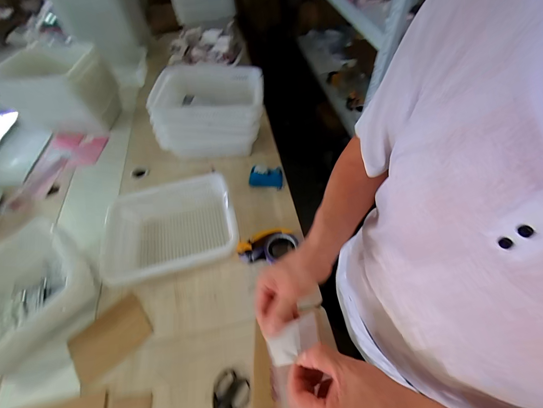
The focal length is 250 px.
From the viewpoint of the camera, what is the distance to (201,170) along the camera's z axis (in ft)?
3.322

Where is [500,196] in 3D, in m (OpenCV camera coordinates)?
(0.162, -0.006, 0.175)

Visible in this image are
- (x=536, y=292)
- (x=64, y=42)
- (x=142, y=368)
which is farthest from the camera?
(x=64, y=42)

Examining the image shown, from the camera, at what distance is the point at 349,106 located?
1.330 metres

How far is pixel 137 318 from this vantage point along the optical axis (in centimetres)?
63.8

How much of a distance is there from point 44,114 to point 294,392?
52.10 inches

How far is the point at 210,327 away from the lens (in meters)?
0.638

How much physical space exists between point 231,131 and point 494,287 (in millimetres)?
773

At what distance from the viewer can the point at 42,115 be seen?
101.0 cm

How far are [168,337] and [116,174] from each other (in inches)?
29.26

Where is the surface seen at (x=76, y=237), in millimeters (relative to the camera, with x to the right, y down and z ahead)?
(-772, 132, 980)

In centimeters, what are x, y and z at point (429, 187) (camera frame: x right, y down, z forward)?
(14.6, -1.5, 22.9)

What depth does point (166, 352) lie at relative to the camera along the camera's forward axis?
1.982 feet

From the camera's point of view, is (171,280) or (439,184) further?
(171,280)

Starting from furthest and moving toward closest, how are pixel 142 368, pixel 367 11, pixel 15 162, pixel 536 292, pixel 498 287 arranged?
1. pixel 15 162
2. pixel 367 11
3. pixel 142 368
4. pixel 498 287
5. pixel 536 292

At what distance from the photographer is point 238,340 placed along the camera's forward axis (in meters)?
0.594

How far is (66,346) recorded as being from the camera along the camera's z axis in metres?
0.630

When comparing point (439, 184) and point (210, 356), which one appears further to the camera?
point (210, 356)

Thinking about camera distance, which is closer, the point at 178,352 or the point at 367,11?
the point at 178,352

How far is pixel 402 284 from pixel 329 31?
78.92 inches

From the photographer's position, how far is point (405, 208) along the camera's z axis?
259mm

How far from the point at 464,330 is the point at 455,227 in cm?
10.4

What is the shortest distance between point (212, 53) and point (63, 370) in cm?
135.4
